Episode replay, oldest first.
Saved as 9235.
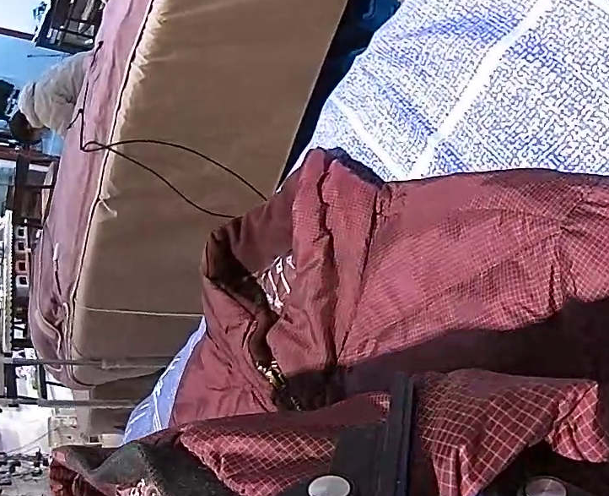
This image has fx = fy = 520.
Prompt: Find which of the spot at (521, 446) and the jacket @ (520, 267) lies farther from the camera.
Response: The jacket @ (520, 267).

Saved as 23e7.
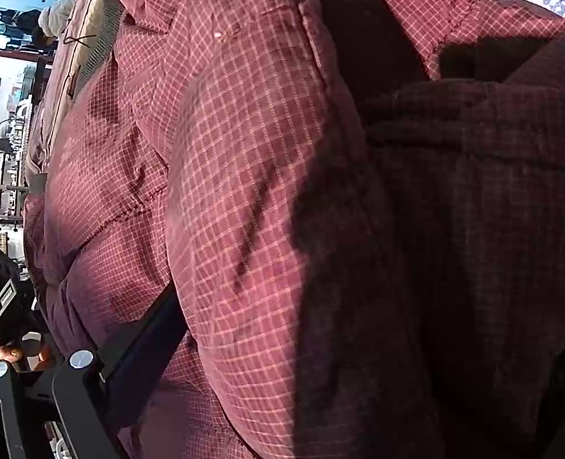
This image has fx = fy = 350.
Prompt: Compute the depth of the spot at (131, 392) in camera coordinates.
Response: 0.077m.

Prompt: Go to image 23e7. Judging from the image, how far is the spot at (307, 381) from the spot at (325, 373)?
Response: 0.004m.

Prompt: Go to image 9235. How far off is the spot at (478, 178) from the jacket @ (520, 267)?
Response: 0.052m.

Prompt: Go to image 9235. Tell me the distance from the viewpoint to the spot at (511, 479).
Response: 0.082m.

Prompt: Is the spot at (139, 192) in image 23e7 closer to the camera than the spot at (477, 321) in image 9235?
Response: Yes.

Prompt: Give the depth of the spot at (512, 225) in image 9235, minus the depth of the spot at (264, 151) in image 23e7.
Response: 0.149m.

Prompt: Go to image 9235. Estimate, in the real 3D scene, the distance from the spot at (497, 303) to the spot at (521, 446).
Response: 0.140m.

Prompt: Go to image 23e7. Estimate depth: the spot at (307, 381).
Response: 0.064m.

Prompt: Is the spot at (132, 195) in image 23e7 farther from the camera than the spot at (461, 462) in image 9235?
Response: Yes.

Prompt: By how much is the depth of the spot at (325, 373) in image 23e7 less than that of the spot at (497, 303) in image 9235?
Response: 0.153m.

